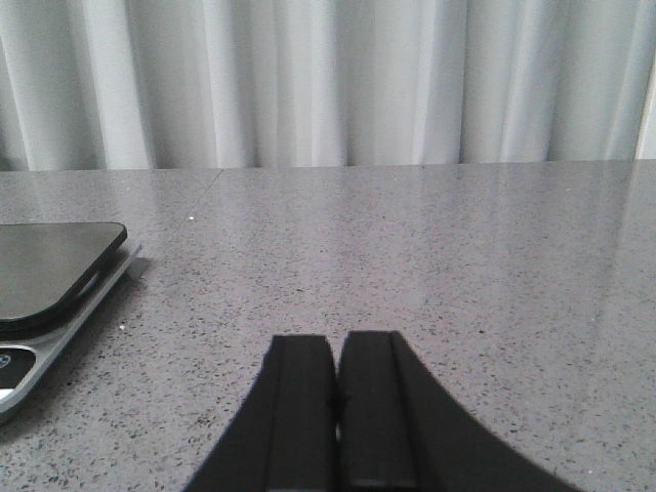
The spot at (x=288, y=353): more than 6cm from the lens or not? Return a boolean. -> true
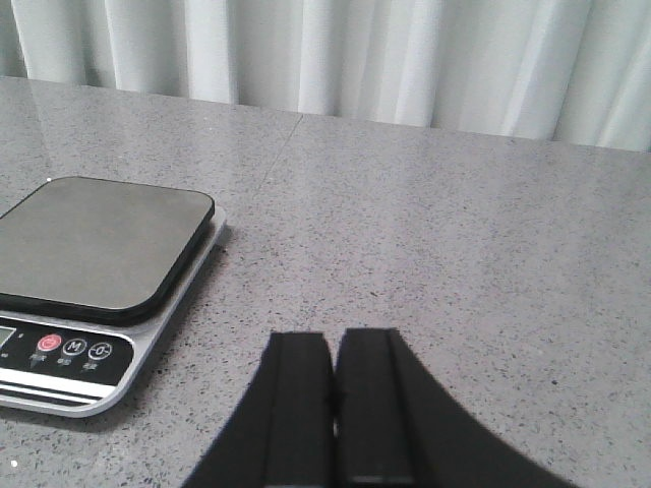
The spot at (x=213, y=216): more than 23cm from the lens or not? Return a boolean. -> true
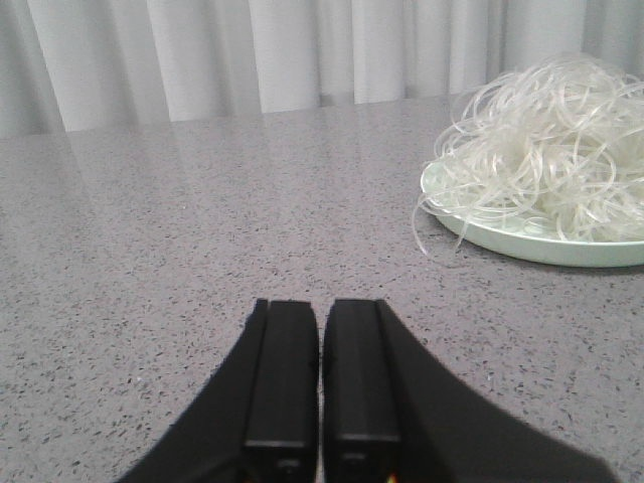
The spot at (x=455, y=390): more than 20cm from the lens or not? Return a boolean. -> false
